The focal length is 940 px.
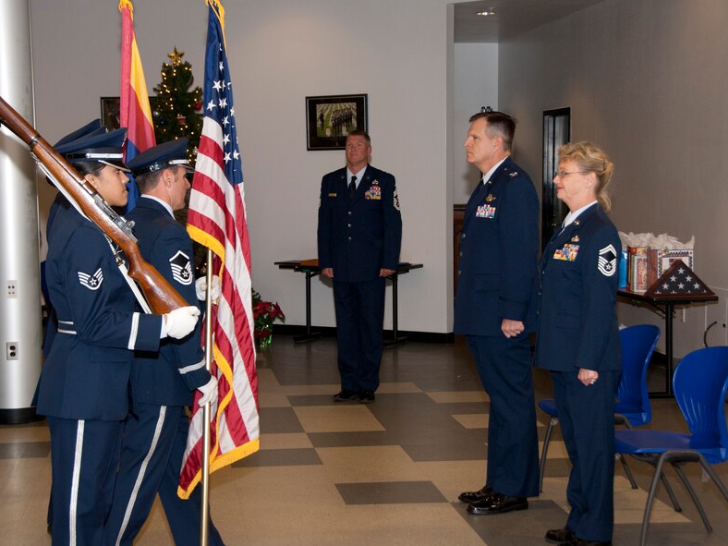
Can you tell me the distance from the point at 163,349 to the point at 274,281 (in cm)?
650

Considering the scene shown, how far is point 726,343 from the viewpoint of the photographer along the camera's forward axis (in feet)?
22.0

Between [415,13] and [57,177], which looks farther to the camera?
[415,13]

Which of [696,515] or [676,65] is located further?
[676,65]

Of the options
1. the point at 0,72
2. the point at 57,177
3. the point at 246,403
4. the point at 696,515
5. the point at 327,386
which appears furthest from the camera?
the point at 327,386

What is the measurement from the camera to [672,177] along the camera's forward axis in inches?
297

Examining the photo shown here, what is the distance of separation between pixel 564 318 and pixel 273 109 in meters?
6.21

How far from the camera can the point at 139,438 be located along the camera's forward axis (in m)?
2.89

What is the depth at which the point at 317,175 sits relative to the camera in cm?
916

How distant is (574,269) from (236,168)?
1302 mm

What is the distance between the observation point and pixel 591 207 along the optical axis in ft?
11.6

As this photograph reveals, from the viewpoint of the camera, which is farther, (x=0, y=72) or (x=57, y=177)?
(x=0, y=72)

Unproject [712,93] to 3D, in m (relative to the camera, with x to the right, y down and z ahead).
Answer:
(2.53, -1.30, 6.84)

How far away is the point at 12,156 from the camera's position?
5.55m

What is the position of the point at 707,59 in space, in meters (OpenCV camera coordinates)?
(2.52, -1.57, 6.92)

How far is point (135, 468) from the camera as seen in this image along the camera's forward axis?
114 inches

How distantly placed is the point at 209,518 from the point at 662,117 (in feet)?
19.1

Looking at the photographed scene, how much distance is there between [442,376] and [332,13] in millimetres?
3876

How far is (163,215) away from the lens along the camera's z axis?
2.95 meters

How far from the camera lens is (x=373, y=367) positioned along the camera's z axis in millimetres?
6267

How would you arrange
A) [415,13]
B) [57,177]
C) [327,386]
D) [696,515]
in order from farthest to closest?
[415,13] → [327,386] → [696,515] → [57,177]

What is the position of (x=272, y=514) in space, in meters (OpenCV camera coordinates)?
(-0.40, 1.04, 4.04)

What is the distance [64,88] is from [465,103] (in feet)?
16.8
